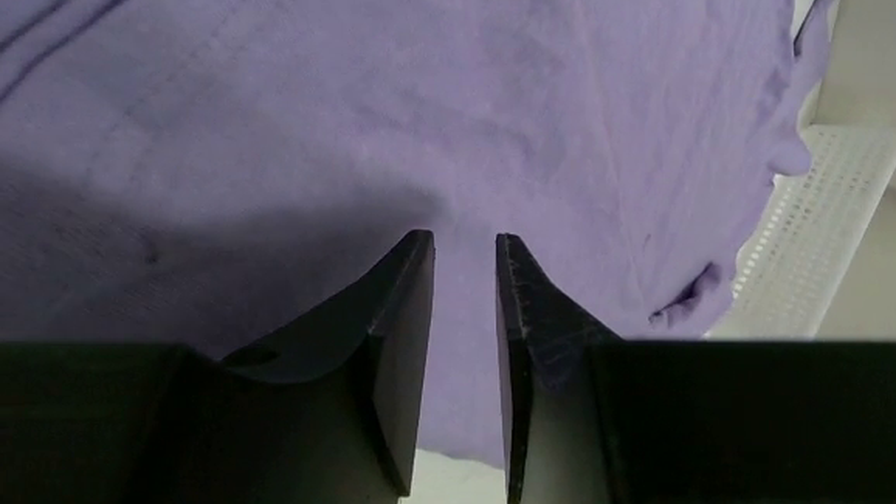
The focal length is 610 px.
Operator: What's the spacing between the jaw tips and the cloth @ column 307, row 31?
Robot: It measures 64mm.
